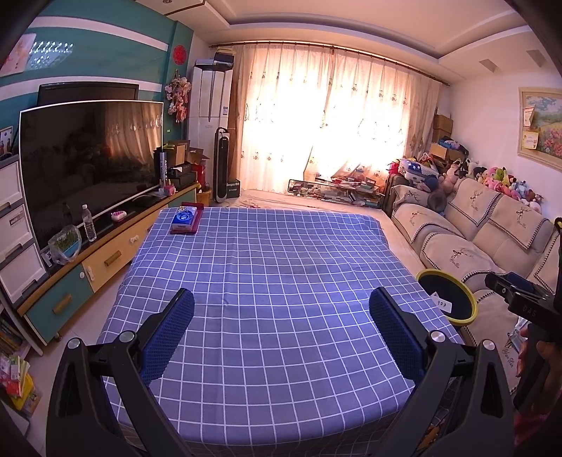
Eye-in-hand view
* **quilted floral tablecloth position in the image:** Quilted floral tablecloth not visible.
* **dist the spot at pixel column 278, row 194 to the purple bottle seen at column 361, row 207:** No purple bottle visible.
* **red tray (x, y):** column 198, row 218
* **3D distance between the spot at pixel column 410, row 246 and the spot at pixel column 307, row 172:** 1.719 metres.
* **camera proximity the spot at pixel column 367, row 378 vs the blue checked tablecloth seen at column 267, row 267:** The spot at pixel column 367, row 378.
